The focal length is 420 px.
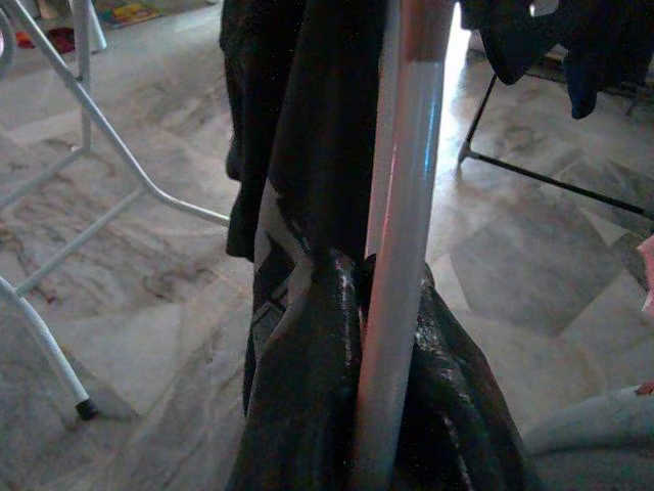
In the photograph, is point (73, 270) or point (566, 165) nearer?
point (73, 270)

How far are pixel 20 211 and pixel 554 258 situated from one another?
134.3 centimetres

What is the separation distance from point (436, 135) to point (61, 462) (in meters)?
0.862

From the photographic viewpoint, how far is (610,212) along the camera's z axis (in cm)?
119.1

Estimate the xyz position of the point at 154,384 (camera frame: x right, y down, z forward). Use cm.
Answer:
(-33.3, 26.3, 77.7)

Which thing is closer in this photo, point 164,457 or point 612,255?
point 164,457

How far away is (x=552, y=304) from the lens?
0.966 m

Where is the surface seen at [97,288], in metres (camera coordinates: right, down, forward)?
(-0.509, 0.097, 0.897)

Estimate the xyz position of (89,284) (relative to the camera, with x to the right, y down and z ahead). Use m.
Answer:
(-0.529, 0.088, 0.900)

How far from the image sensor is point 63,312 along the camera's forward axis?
0.856 metres

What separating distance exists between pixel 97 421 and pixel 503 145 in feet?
4.359

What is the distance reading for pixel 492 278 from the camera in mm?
998

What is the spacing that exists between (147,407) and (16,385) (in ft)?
0.818

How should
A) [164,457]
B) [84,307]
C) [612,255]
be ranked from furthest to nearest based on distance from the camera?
[612,255] > [84,307] > [164,457]

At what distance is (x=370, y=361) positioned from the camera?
5.7 cm

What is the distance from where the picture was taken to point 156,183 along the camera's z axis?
1.116 m

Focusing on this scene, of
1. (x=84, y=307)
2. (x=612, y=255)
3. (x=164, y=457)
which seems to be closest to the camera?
(x=164, y=457)

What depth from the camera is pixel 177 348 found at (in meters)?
0.823

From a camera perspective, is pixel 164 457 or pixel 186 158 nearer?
pixel 164 457

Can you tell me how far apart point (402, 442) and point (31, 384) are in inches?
36.63

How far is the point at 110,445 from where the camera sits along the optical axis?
704 mm

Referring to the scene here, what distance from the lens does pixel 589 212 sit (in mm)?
1183

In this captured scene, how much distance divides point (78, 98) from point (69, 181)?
380mm
